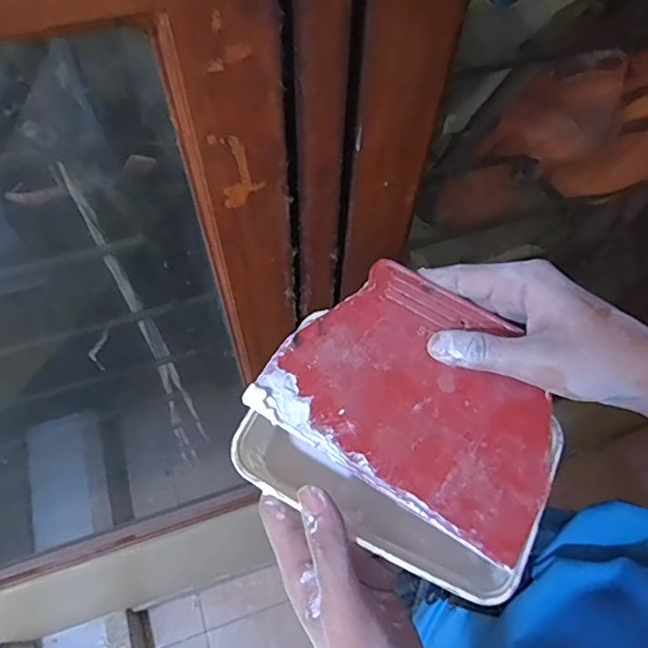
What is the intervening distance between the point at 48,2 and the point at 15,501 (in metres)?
1.86

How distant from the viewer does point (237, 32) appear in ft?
0.77

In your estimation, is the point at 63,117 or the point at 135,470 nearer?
the point at 63,117

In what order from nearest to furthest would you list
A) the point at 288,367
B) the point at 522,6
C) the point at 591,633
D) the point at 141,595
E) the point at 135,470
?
the point at 288,367, the point at 591,633, the point at 522,6, the point at 141,595, the point at 135,470

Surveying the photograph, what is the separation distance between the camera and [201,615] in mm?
1845

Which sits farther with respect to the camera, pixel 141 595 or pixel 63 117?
pixel 141 595

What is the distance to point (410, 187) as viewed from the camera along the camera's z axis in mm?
361

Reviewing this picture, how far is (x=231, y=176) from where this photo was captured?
304 millimetres

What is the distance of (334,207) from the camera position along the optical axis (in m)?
0.36

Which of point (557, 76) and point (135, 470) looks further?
point (135, 470)

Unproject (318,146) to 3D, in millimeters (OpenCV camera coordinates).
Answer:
(-3, -102, 309)

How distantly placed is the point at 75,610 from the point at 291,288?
1.78 meters

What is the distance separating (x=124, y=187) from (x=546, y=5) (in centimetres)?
36.6

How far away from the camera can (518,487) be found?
11.68 inches

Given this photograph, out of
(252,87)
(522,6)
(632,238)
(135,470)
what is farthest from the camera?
(135,470)

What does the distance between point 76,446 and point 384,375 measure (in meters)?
2.00

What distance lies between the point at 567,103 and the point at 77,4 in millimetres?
442

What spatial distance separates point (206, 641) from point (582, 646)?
1.79 m

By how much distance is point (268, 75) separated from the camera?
25.7 cm

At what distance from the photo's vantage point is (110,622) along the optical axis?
168.4 cm

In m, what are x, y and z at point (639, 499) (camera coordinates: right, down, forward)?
(0.469, 0.261, 0.799)

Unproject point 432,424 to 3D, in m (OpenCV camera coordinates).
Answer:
(0.063, 0.059, 0.313)

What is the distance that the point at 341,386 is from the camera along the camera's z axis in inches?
12.67
